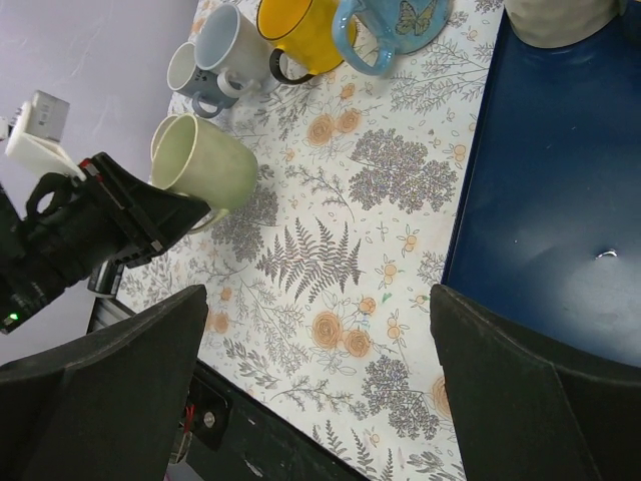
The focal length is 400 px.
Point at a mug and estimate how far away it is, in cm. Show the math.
Position in the image: (201, 162)
Edge pixels: (169, 125), (233, 209)
Apparent size = sqrt((233 - 169)**2 + (209 - 125)**2) = 106 px
Real size ~ 11.5 cm
Depth = focal length * real size / apparent size = 400 * 11.5 / 106 = 43.4 cm
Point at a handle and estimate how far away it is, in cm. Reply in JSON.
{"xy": [348, 54], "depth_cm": 36.7}
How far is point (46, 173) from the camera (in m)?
0.31
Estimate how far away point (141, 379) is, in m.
0.10
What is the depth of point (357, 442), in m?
0.39
